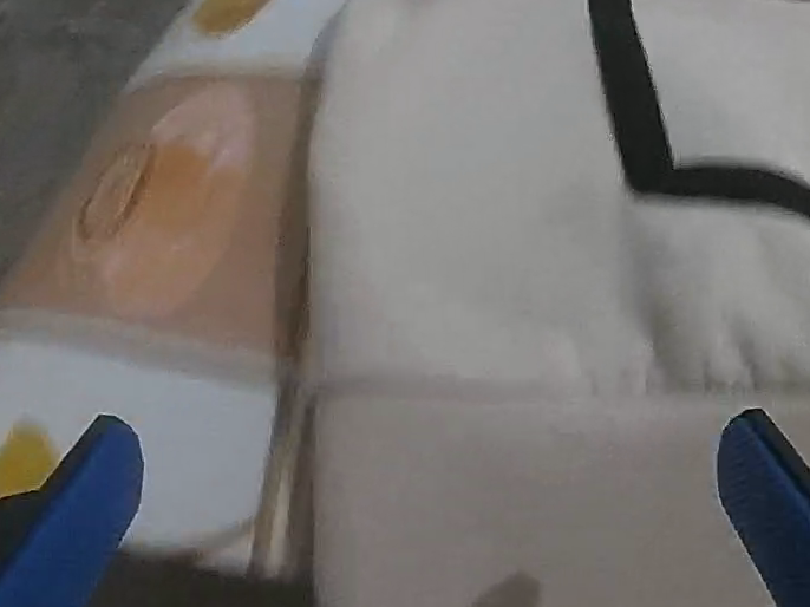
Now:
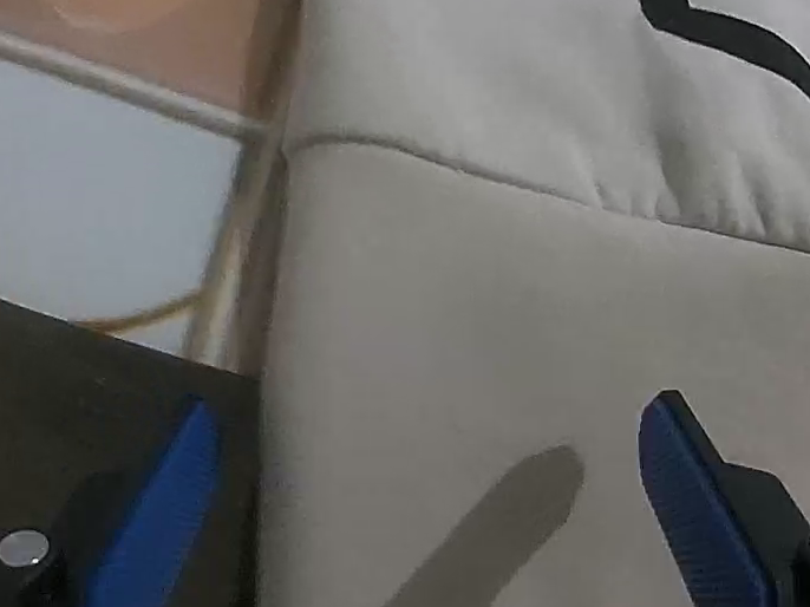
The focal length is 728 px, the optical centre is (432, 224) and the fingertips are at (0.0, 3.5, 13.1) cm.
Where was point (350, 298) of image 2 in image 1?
[368, 519]
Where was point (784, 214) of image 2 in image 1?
[773, 360]
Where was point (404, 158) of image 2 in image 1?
[400, 400]
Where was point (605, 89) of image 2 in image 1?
[591, 273]
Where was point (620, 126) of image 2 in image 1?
[608, 308]
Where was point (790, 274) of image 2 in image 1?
[785, 411]
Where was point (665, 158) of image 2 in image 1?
[653, 331]
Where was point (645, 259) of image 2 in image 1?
[637, 434]
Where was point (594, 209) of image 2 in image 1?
[585, 400]
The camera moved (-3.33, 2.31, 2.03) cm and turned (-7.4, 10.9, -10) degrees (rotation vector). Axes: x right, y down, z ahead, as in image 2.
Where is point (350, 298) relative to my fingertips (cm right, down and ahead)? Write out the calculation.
Match in image 1: (368, 519)
Lens distortion: noticeable, but triangulation still works here
Corrected for the turn = (368, 519) rotated by (7.4, -10.9, 10) degrees = (188, 397)
Shift in x = 188 - 350 = -162 px
Pixels from centre = 188 - 432 = -244 px
Depth = (focal length * move right - pixels from centre * move ahead) / shift = (728 * (-3.33) - (-244) * 2.03) / (-162) = (-2424.24 - (-495.32)) / (-162) = -1928.92 / (-162) = 11.9 cm
Right of the camera = (x - centre x) * depth / focal length = (350 - 432) * 11.9 / 728 = -1.3 cm
Down from the camera = (y - centre y) * depth / focal length = (298 - 224) * 11.9 / 728 = 1.2 cm
Offset = (right, down, depth) - fingertips = (-1.3, 1.2, 11.9) - (0.0, 3.5, 13.1) = (-1.3, -2.3, -1.2) cm
Would closing now pinch that exact spot? no
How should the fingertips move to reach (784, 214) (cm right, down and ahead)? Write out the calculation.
Match in image 1: (773, 360)
Lens distortion: noticeable, but triangulation still works here
Corrected for the turn = (773, 360) rotated by (7.4, -10.9, 10) degrees = (594, 300)
Shift in x = 594 - 784 = -190 px
Pixels from centre = 594 - 432 = 162 px
Depth = (focal length * move right - pixels from centre * move ahead) / shift = (728 * (-3.33) - 162 * 2.03) / (-190) = (-2424.24 - 328.86) / (-190) = -2753.1 / (-190) = 14.5 cm
Right of the camera: about 7.6 cm
Down from the camera: about -0.2 cm
Offset = (right, down, depth) - fingertips = (7.6, -0.2, 14.5) - (0.0, 3.5, 13.1) = (7.6, -3.7, 1.4) cm
Would closing now pinch that exact spot? no
